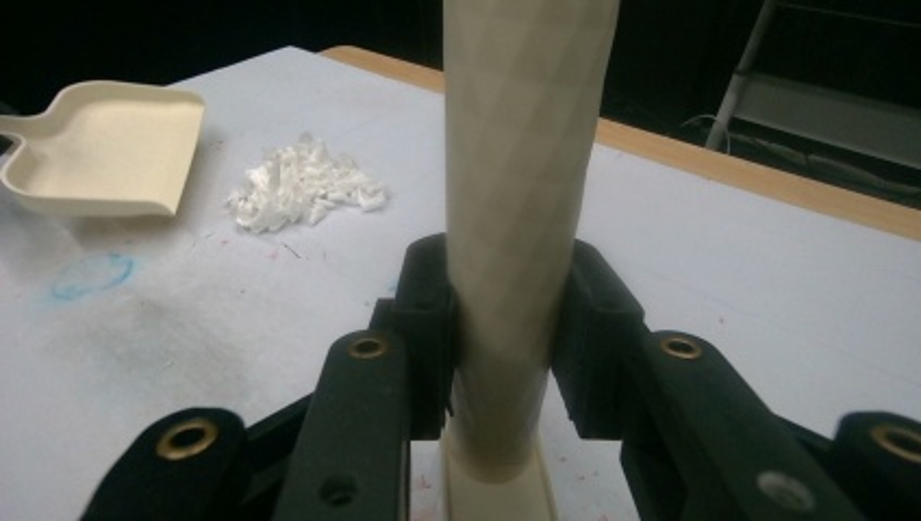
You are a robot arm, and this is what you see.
Quick check: how far is the brush at [522, 196] from the shreds at [303, 185] (cm)? Number only.
Answer: 35.1
Does the width of the shreds exceed 20 centimeters? Reply YES or NO.
Answer: NO
which one is more distant the dustpan or the brush
Answer: dustpan
